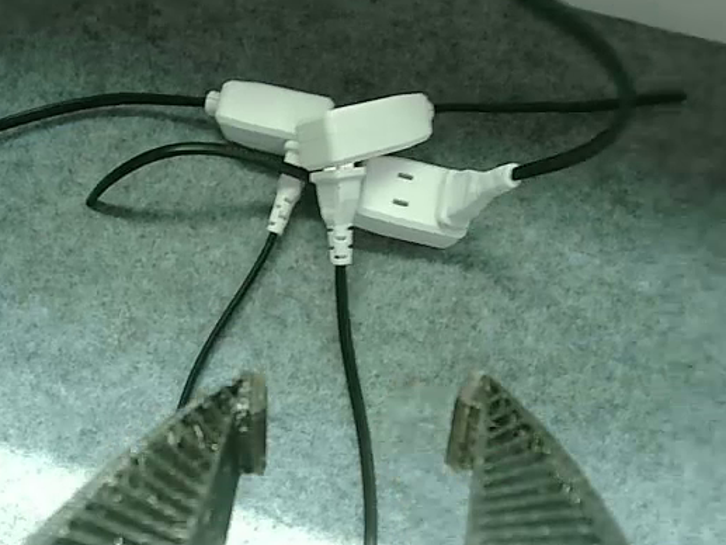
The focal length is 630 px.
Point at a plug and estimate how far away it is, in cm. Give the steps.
Location: (416, 202)
Endpoints: (434, 246), (439, 167)
Size in pixels = sqrt((439 - 434)**2 + (246 - 167)**2) = 79 px
Physical size ~ 3.3 cm
Distance = focal length * physical size / size in pixels = 630 * 3.3 / 79 = 26.3 cm
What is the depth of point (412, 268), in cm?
28.0
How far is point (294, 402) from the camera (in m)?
0.27
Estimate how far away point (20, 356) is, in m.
0.27
